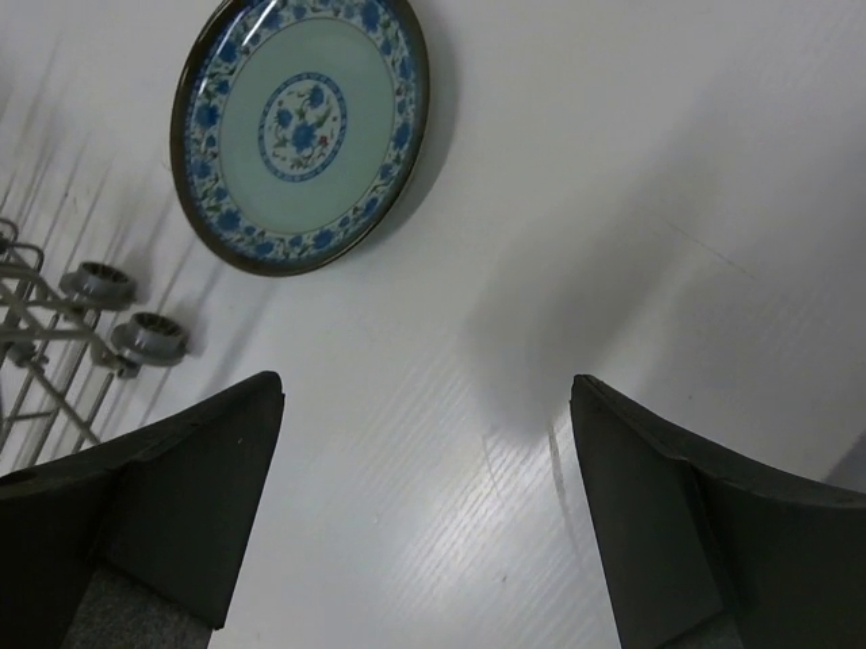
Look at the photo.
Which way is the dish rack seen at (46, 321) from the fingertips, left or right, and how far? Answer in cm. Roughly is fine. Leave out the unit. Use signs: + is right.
-23
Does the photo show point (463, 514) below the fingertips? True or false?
True
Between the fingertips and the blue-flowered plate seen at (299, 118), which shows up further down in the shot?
The fingertips
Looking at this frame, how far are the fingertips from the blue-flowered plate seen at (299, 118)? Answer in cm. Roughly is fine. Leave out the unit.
18
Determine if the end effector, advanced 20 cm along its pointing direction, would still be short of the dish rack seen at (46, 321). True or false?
False
